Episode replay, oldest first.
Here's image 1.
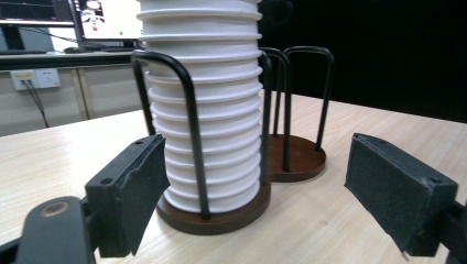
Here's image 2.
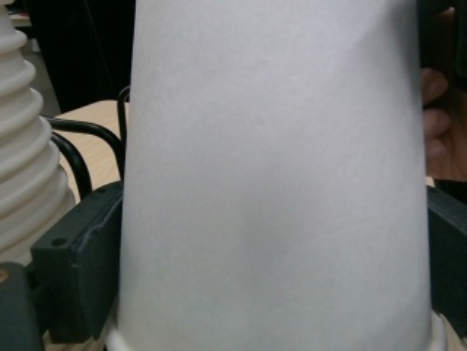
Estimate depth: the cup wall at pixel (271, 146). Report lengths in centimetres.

5.5

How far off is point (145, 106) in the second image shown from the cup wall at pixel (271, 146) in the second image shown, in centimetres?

3.0

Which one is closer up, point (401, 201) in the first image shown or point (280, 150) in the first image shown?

point (401, 201) in the first image shown

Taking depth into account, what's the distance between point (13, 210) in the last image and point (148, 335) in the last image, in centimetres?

8.2

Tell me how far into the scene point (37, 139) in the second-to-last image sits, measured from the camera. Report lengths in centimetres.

36.9

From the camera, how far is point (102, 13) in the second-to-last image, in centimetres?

150.8

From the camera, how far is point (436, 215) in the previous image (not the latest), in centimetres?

6.2

